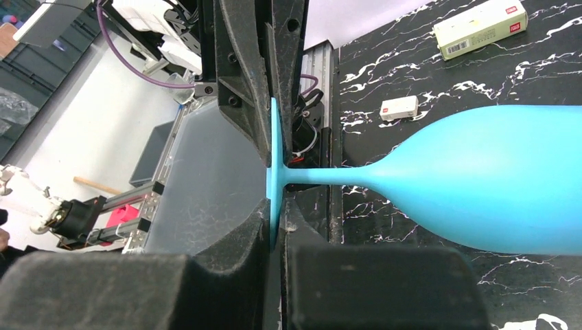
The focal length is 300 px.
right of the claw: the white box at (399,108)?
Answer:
Yes.
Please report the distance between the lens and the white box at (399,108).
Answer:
About 47.3cm.
